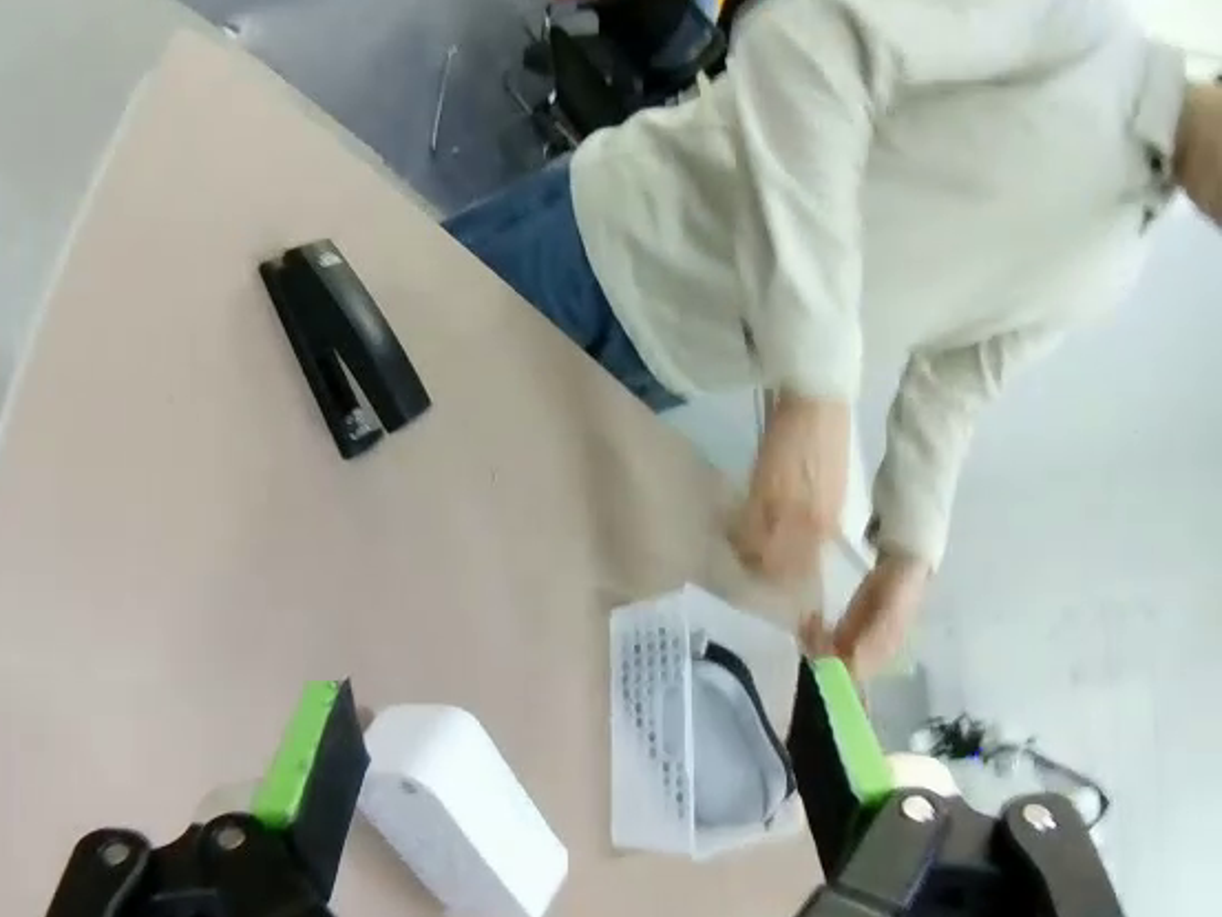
Input: what length is the small black stapler near column 341, row 334
Output: Around 11.1 cm
Input: Which is the more distant of the small black stapler near column 341, row 334 and the white basket near column 655, row 633?
Output: The white basket
